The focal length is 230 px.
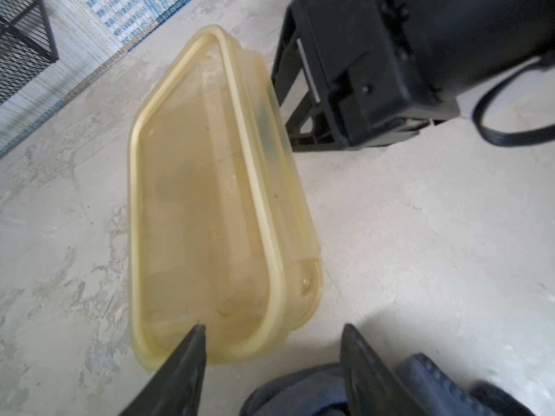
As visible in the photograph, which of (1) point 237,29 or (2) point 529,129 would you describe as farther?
(1) point 237,29

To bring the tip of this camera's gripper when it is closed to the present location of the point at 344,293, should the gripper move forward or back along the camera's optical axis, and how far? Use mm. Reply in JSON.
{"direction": "forward", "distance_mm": 80}

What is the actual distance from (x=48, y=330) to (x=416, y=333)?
353mm

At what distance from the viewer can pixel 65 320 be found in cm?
24.5

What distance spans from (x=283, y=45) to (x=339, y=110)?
0.160ft

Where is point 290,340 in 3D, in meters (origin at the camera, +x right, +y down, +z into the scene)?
(0.009, 0.094, 0.179)

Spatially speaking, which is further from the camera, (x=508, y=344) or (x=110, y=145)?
(x=110, y=145)

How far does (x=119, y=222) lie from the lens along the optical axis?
259 mm

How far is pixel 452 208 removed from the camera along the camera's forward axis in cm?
17.1

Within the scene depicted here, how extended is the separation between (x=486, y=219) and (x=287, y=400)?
0.565 feet

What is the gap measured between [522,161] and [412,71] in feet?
0.517

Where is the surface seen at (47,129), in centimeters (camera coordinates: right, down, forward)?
(-35.6, -11.4, 35.0)

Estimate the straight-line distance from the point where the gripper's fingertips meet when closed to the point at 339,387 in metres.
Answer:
0.066

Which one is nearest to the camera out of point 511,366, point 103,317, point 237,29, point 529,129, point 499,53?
point 499,53

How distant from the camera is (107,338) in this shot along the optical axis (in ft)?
0.739

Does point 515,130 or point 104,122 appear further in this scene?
point 104,122

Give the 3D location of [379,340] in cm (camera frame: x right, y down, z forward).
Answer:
(7.0, 8.6, 16.4)

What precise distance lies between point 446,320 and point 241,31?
335 mm

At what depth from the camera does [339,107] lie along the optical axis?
0.096 m

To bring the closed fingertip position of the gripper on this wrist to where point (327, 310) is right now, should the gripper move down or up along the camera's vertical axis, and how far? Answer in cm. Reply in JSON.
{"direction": "down", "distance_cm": 2.4}

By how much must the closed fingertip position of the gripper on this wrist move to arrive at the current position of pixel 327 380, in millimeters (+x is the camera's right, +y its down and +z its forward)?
(31, 47, 43)

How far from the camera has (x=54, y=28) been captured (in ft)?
1.021

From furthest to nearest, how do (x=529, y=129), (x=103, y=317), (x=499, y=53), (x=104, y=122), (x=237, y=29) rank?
(x=104, y=122) → (x=237, y=29) → (x=103, y=317) → (x=529, y=129) → (x=499, y=53)

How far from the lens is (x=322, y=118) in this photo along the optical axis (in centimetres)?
10.8

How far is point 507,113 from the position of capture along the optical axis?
176 mm

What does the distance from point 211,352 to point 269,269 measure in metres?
0.045

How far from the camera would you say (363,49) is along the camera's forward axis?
0.076 m
